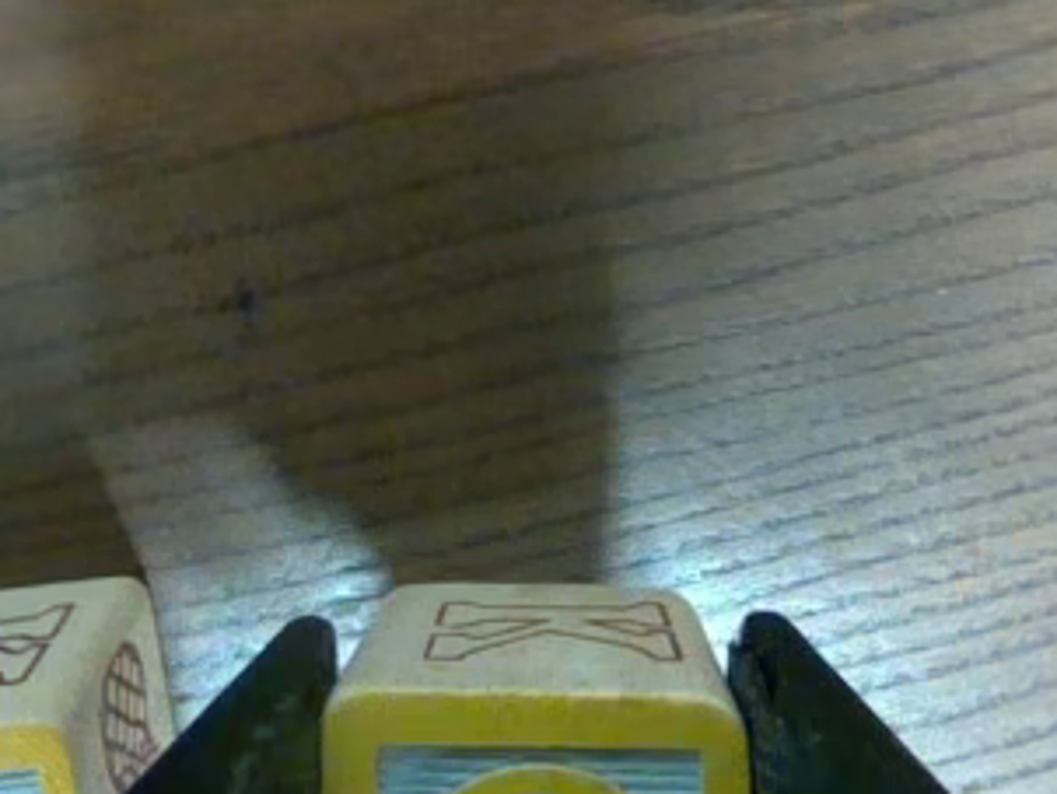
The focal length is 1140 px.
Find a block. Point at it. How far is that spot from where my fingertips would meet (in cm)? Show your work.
Where the fingertips would meet: at (505, 682), depth ≈ 9.5 cm
Block: at (533, 746), depth ≈ 7.4 cm
Forward = object depth - fingertip depth = 7.4 - 9.5 = -2.1 cm
Right of the fingertips ≈ 0.2 cm
Down from the fingertips ≈ -0.3 cm
Distance = √(forward² + right² + down²) = √((-2.1)² + 0.2² + (-0.3)²) = 2.1 cm
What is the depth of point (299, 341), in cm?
12.0
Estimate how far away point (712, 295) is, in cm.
12.3
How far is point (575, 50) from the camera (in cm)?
11.8
